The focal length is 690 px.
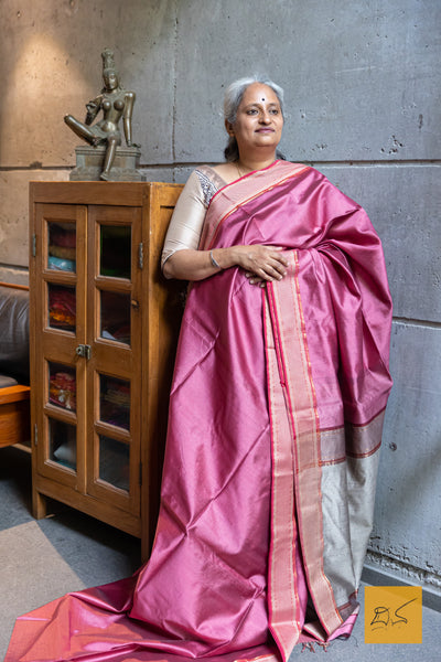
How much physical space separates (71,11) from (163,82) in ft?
2.67

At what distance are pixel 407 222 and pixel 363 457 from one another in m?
0.82

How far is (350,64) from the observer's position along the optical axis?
96.2 inches

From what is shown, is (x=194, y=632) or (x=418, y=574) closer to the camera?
(x=194, y=632)

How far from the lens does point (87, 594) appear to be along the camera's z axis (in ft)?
7.60

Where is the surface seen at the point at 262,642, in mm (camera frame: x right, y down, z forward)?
(130, 954, 2107)

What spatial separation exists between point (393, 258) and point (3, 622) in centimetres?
179

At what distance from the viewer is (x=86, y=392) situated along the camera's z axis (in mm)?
2725

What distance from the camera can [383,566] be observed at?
2564 mm

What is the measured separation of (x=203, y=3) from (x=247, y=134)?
97cm

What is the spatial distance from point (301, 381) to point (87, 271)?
3.25ft

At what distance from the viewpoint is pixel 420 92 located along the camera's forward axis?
228 centimetres

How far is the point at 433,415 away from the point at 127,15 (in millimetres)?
2261

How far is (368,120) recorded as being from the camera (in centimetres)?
242

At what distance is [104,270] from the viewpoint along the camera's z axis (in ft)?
8.54

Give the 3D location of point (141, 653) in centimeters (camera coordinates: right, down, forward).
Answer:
(-24, 97, 206)

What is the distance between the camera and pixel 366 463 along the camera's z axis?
231cm

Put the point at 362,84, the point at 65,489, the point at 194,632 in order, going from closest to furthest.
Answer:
the point at 194,632
the point at 362,84
the point at 65,489

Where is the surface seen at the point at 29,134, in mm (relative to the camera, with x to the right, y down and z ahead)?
(-1075, -1106, 3865)

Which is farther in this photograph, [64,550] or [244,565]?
[64,550]

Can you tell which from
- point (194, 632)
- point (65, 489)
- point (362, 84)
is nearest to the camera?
point (194, 632)

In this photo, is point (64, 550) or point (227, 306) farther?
point (64, 550)

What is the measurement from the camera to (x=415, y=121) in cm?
230
